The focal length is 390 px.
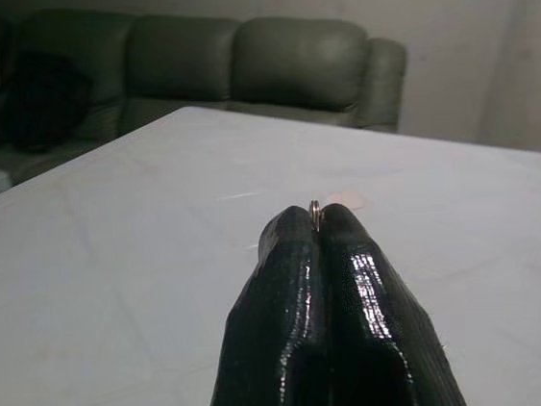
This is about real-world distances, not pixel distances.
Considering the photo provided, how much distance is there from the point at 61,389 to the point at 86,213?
216 mm

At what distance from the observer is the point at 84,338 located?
245 mm

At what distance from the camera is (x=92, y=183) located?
0.46 m

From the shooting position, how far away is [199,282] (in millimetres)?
299

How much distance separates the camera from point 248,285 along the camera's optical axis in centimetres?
7.5

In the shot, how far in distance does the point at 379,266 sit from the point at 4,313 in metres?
0.29

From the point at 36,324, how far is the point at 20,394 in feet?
0.18

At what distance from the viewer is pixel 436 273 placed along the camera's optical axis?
322mm

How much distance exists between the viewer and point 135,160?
53.9 centimetres

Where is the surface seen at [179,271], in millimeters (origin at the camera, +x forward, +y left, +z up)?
(311, 73, -55)

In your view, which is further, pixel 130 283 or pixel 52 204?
pixel 52 204

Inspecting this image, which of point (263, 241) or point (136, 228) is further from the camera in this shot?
point (136, 228)

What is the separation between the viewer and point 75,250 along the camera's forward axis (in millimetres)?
334

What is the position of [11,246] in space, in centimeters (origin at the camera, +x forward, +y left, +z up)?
(33.5, 22.3, -3.8)

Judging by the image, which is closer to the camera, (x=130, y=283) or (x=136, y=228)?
(x=130, y=283)

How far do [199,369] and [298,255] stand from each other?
0.604 ft

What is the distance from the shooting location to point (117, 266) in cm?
31.4

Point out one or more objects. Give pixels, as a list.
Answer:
- key ring (314,210)
